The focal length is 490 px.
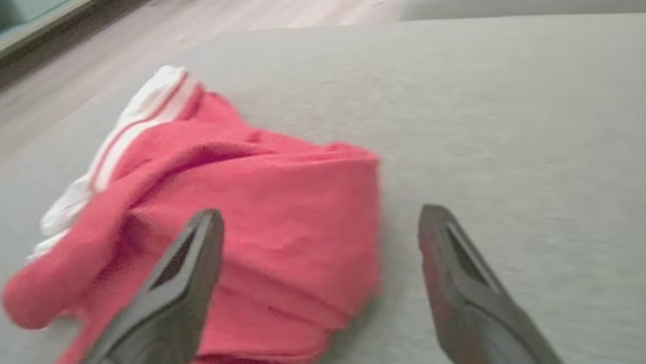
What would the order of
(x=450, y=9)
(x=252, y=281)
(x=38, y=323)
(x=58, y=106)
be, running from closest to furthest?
(x=252, y=281), (x=38, y=323), (x=450, y=9), (x=58, y=106)

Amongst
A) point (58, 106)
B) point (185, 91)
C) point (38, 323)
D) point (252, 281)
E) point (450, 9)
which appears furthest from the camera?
point (58, 106)

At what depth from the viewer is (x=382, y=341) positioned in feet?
0.69

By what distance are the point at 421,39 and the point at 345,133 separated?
5.83 inches

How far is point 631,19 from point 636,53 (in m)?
0.06

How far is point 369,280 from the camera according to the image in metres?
0.21

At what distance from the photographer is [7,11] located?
1947 millimetres

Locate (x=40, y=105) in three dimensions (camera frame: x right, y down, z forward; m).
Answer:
(-1.003, -0.274, 1.702)

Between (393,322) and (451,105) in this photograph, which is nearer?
(393,322)

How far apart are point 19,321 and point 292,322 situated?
0.13 meters

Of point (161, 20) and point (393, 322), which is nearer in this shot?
point (393, 322)

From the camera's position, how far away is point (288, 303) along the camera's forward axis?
203 mm

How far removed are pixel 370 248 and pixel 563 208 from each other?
0.10 metres

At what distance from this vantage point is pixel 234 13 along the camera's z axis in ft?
6.21

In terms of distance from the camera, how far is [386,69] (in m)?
0.39

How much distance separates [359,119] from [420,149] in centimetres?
6.2

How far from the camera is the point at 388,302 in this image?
22.4 centimetres

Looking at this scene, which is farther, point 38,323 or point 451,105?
point 451,105

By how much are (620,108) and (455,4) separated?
39.4 cm

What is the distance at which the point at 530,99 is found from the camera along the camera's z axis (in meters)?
0.31

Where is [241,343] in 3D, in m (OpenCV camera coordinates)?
(-0.033, 0.066, 0.197)

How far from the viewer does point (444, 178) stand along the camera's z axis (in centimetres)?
27.2

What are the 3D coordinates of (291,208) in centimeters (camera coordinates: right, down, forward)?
(-1.3, 1.1, 20.8)
